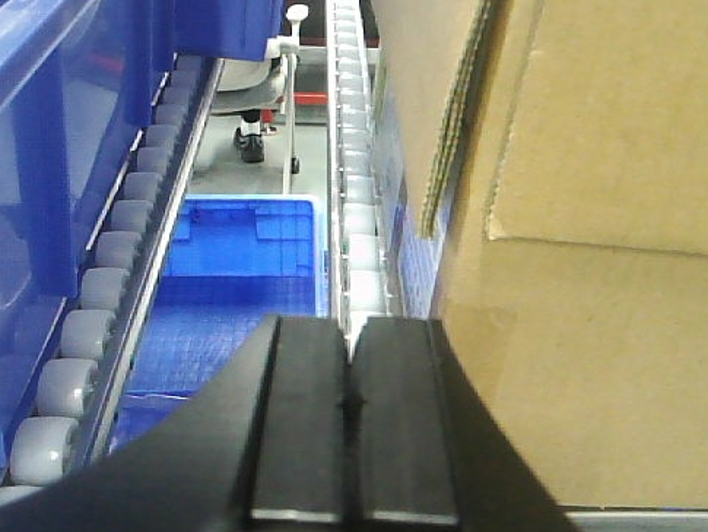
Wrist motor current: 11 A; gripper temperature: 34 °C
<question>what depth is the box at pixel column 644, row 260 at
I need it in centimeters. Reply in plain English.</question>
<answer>Maybe 22.4 cm.</answer>
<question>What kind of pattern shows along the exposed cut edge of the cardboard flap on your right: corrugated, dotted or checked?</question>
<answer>Corrugated</answer>
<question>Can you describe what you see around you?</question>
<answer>Two tracks of grey and white rollers run away from my gripper, with an open blue bin below and between them. Brown cardboard is on the right and blue plastic containers are on the left. In the background, someone's foot in a dark shoe is visible on the floor.</answer>
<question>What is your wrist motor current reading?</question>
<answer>11 A</answer>
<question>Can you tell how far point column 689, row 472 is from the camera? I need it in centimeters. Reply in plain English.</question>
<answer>It's 28.8 cm away.</answer>
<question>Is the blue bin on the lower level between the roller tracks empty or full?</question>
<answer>It looks empty.</answer>
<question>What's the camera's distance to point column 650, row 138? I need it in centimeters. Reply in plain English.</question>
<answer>That's 19.3 cm.</answer>
